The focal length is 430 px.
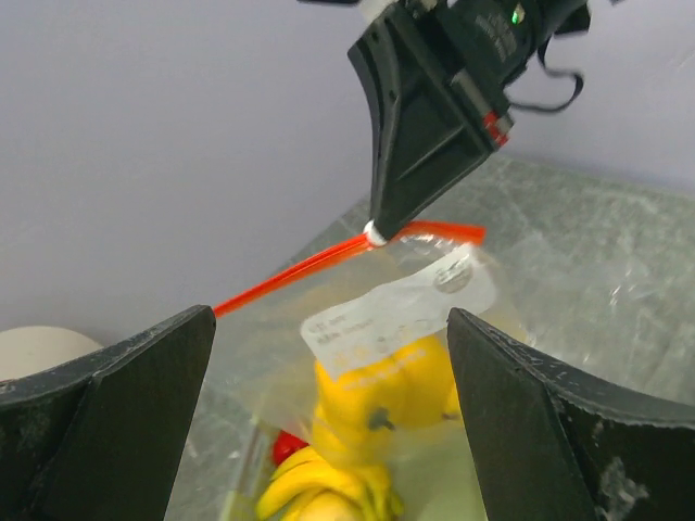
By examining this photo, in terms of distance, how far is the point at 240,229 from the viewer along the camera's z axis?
797 millimetres

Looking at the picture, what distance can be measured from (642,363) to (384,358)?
398 millimetres

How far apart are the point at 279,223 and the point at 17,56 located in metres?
0.465

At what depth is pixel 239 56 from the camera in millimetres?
671

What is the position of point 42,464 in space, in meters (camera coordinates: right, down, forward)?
(-0.048, 0.032, 0.067)

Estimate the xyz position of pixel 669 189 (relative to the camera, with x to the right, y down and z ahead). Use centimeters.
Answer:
(57.4, -13.2, 74.7)

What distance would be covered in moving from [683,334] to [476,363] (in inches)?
23.01

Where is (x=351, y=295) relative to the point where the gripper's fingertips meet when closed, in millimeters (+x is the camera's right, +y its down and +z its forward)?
(2, 2, 130)

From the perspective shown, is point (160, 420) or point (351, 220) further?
point (351, 220)

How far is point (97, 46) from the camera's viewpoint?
0.546 m

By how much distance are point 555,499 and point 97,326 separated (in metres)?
0.762

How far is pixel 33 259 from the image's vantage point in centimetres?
59.2

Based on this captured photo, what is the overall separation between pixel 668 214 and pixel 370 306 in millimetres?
658

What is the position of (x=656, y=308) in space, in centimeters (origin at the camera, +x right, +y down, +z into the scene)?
(42.3, 6.2, 57.3)

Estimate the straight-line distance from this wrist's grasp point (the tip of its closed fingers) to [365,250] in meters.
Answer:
0.115

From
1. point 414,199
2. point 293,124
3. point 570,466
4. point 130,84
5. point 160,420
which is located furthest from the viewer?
point 293,124

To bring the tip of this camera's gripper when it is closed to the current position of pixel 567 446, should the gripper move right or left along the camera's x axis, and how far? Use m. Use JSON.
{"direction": "right", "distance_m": 0.034}

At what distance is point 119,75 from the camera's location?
0.575 m

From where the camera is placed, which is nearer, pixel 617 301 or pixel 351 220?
pixel 617 301

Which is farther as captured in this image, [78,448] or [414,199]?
[414,199]

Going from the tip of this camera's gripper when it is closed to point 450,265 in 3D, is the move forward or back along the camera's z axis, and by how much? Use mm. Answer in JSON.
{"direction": "forward", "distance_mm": 114}

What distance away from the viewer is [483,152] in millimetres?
249

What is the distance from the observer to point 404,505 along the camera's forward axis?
0.493 m

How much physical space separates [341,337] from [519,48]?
0.207 metres

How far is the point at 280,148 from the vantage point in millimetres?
786

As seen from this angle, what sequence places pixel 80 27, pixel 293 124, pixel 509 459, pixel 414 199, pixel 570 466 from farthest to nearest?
pixel 293 124, pixel 80 27, pixel 414 199, pixel 509 459, pixel 570 466

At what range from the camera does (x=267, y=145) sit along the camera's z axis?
767 millimetres
